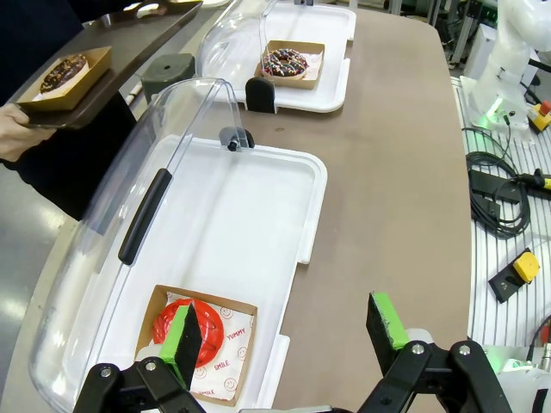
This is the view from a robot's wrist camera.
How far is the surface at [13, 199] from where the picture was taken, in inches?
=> 63 inches
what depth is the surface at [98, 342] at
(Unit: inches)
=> 15 inches
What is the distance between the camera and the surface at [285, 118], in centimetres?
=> 57 centimetres
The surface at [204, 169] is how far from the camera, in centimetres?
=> 51 centimetres
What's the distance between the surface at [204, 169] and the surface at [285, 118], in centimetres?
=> 18 centimetres
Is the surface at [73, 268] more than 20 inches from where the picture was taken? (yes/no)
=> No
